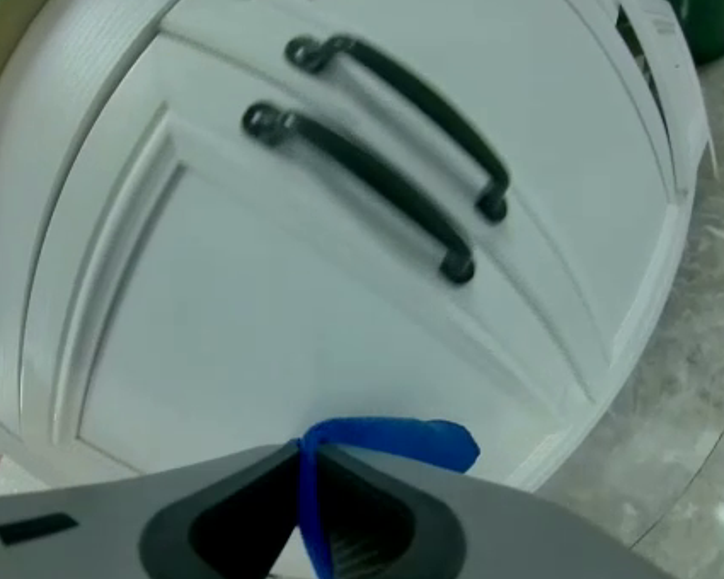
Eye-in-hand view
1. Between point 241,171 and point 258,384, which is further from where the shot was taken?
The more distant is point 258,384.
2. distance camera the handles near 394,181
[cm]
Depth: 10.4 cm.
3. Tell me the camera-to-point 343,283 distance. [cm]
Point 343,283 sits about 12.2 cm away.
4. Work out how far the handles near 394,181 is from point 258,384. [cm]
It's about 11.6 cm.
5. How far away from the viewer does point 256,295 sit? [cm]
11.0 cm.
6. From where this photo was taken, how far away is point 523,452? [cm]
I'd say 21.5 cm.
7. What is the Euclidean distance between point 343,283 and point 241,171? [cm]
The distance is about 6.8 cm.
